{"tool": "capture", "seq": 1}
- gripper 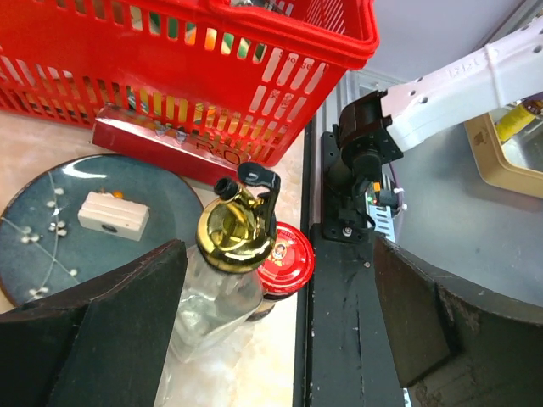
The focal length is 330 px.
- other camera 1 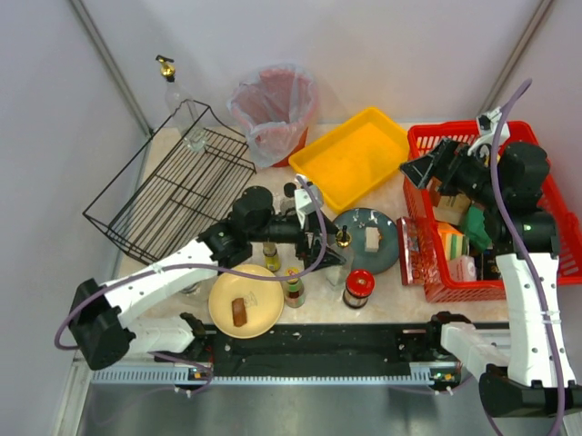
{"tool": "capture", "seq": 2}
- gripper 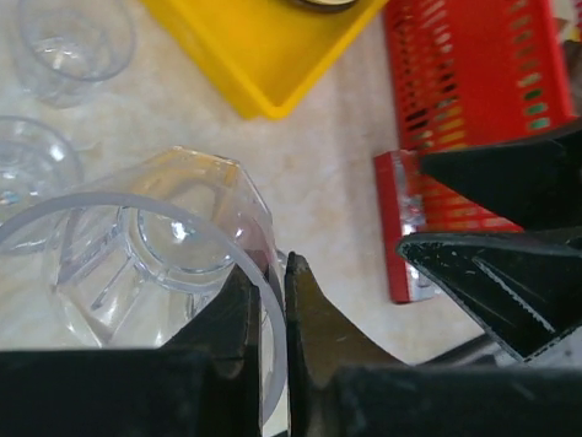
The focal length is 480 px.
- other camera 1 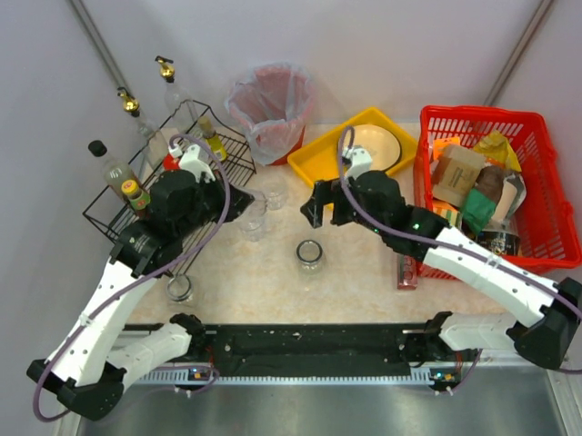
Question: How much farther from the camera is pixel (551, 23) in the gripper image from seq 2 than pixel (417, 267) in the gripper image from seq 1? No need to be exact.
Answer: 0.36 meters

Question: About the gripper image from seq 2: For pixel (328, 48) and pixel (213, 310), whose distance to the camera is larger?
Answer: pixel (328, 48)

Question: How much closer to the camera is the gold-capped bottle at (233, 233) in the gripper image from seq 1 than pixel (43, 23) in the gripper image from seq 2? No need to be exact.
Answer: 0.28 meters

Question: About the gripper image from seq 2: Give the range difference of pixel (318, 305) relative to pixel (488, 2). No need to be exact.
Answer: -0.43 meters

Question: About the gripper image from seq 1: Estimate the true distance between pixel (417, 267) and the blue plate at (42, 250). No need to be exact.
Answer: 0.38 meters

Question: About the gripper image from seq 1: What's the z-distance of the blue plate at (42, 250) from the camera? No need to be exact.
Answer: 0.35 meters

